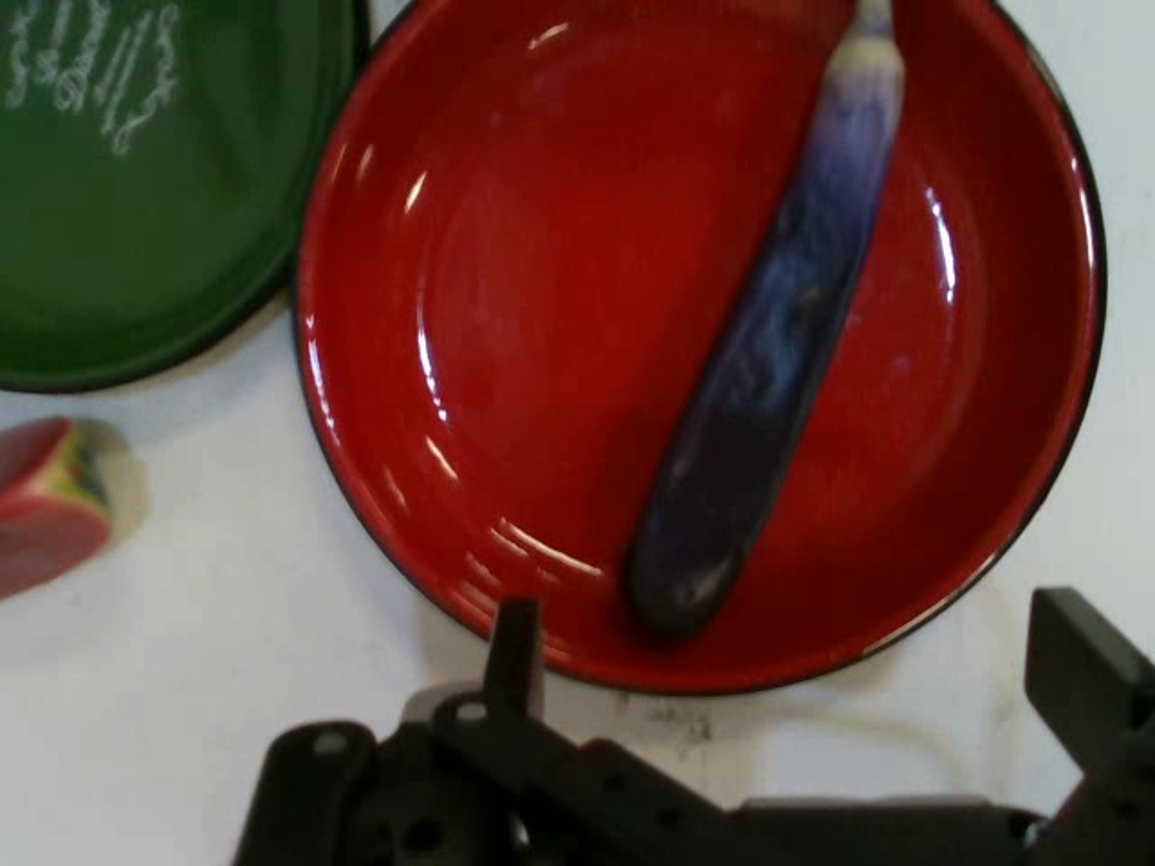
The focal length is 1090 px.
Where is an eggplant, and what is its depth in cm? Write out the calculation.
Location: (708, 509)
Endpoints: (659, 632), (893, 38)
Apparent size = √((893 − 659)² + (632 − 38)²) = 638 px
Physical size ≈ 19.5 cm
Distance from the camera = focal length × physical size ÷ apparent size = 1090 × 19.5 ÷ 638 = 33.3 cm
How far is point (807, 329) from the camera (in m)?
0.330
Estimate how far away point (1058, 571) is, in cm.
35.8
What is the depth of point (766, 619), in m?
0.356
